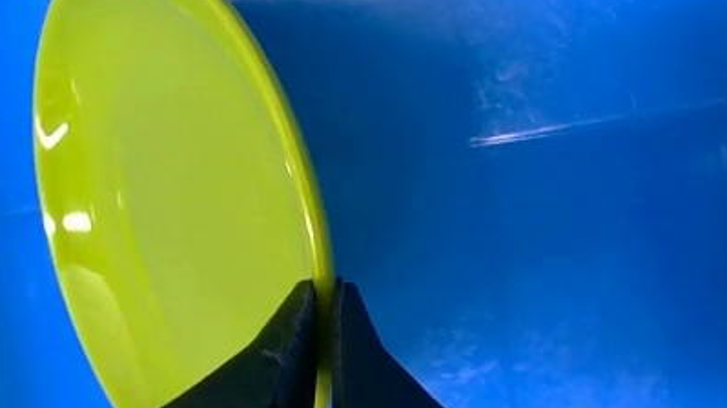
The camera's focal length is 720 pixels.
Query: How far is the bin at pixel column 587, row 26 from where the picture was taken? Measure in millimeters. Roughly is fine. Leave out the unit.
Result: 200
Query: Quick one: lateral offset from the jaws to the bin at pixel column 587, row 26? Measure in millimeters. Roughly is fine.
Result: right: 70
